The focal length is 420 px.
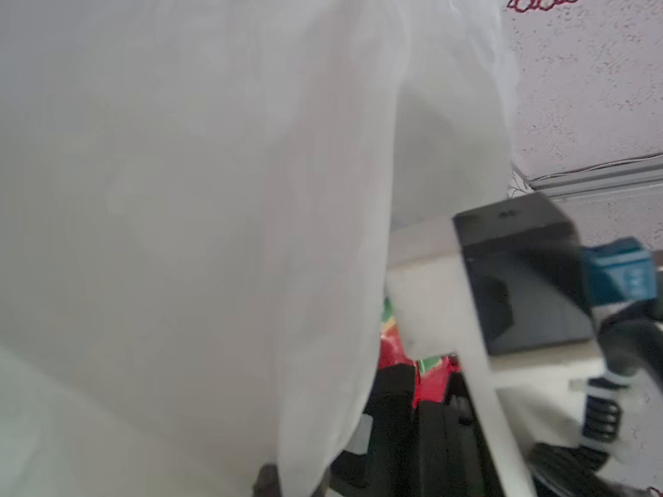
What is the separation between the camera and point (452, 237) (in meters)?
0.102

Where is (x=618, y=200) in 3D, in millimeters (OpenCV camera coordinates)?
(493, -79, 777)

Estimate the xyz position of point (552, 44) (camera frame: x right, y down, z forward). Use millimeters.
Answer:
(270, -237, 545)

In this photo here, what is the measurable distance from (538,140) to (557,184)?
13.0 centimetres

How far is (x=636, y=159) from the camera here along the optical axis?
0.730 meters

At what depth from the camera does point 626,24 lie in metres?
0.507

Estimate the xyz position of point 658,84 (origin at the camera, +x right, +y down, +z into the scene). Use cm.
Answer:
(42.2, -20.0, 58.4)

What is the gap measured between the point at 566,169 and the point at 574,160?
0.030 metres

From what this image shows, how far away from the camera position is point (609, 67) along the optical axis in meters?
0.568

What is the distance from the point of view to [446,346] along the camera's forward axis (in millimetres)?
101

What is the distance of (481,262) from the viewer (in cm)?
9.0

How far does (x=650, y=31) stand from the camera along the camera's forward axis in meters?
0.513

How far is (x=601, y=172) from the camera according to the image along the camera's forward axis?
2.524 ft

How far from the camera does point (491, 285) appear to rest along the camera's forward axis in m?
0.090
